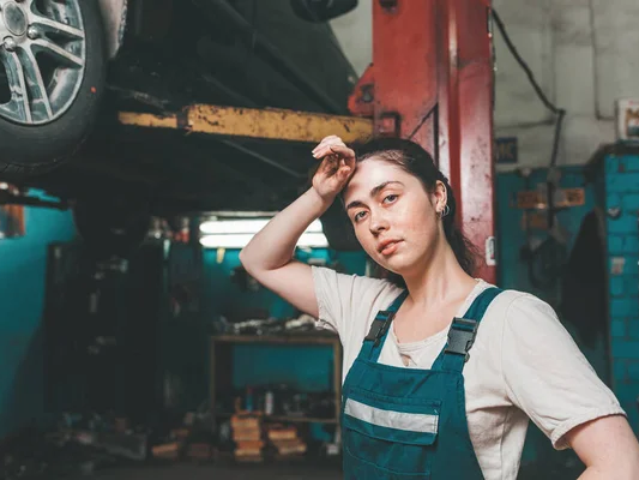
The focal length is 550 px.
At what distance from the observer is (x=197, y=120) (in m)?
2.12

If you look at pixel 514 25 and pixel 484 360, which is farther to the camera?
pixel 514 25

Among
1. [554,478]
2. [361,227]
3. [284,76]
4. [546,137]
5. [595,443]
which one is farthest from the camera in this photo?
[546,137]

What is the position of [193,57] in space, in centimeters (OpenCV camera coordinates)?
(-55, -80, 239)

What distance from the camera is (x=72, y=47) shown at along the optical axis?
185 cm

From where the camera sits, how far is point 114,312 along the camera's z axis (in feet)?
18.7

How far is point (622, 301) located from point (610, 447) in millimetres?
3895

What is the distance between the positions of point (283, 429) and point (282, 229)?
427 centimetres

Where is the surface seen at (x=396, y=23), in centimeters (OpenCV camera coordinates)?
(30, -84, 213)

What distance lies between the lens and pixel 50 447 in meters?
5.15

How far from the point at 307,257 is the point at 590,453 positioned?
5.00 m

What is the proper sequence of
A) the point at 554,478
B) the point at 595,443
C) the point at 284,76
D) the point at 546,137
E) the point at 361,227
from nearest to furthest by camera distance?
1. the point at 595,443
2. the point at 361,227
3. the point at 284,76
4. the point at 554,478
5. the point at 546,137

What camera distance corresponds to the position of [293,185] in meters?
3.81

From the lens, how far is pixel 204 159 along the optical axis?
3.25 metres

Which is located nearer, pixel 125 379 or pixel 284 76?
pixel 284 76

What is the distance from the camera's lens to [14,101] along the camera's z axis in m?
1.67

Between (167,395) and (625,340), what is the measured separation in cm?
446

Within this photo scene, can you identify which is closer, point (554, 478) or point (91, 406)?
point (554, 478)

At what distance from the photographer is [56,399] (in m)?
5.77

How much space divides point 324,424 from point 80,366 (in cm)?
265

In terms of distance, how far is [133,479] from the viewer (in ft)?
15.5

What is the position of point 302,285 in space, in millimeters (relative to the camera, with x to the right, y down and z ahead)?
(-50, 133, 1619)

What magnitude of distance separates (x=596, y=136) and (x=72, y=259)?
5.57 metres
